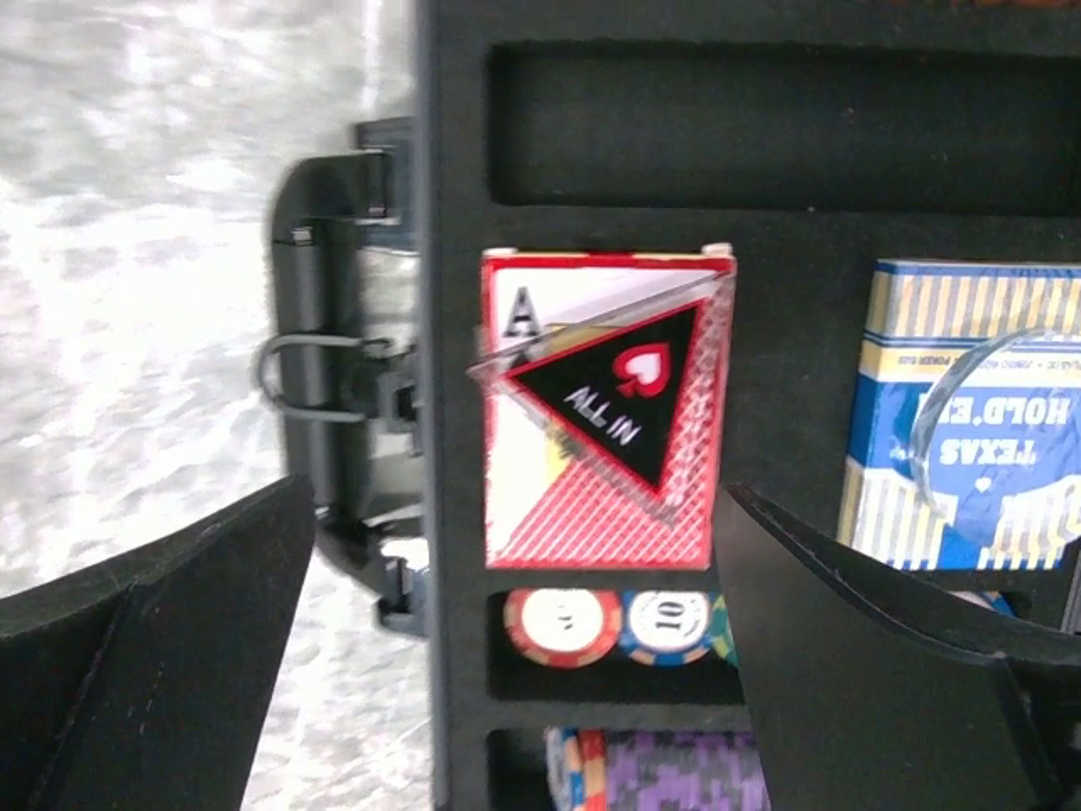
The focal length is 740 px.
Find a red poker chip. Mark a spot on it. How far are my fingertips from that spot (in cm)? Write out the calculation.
Where the fingertips would meet: pixel (510, 494), depth ≈ 14.9 cm
Red poker chip: pixel (563, 620), depth ≈ 24.9 cm
Forward = object depth - fingertip depth = 24.9 - 14.9 = 10.0 cm
Right of the fingertips ≈ 1.4 cm
Down from the fingertips ≈ 5.6 cm
Straight-line distance = √(forward² + right² + down²) = √(10.0² + 1.4² + 5.6²) = 11.5 cm
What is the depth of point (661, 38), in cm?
18.5
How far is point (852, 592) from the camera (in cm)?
8.7
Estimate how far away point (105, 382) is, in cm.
26.3
